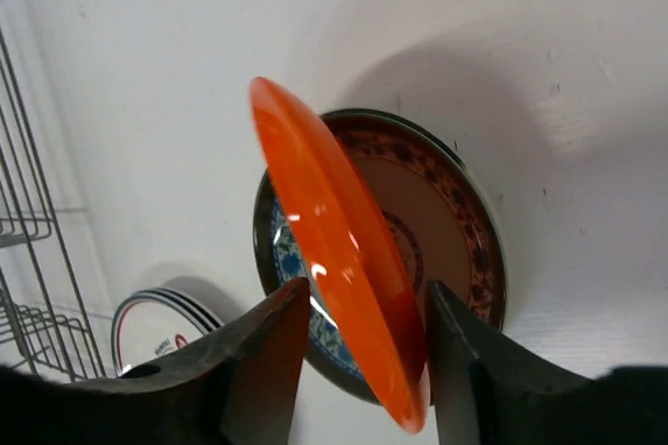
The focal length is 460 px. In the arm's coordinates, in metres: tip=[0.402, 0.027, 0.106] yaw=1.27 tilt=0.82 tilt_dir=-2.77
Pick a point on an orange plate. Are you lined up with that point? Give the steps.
Orange plate: pixel (347, 246)
Going straight down, the gripper lands at: (365, 289)
Offset right in the picture ≈ 0.009 m, after correcting for the viewing angle (in raw pixels, the point is left of the landing spot)
Offset up in the picture ≈ 0.022 m
Picture right, in the arm's axes = (cos(yaw), sin(yaw)) = (cos(1.27), sin(1.27)) = (0.296, 0.955)
Picture up, in the arm's axes = (-sin(yaw), cos(yaw)) = (-0.955, 0.296)
Move = offset right * picture right + offset up * picture up = 0.009 * (0.296, 0.955) + 0.022 * (-0.955, 0.296) = (-0.018, 0.015) m
Goal = tip + move = (0.402, 0.027) + (-0.018, 0.015) = (0.384, 0.042) m
Length of the move = sqrt((-0.018)^2 + 0.015^2) = 0.023 m
Lined up (within 0.02 m)? 0.023 >= 0.02, so no
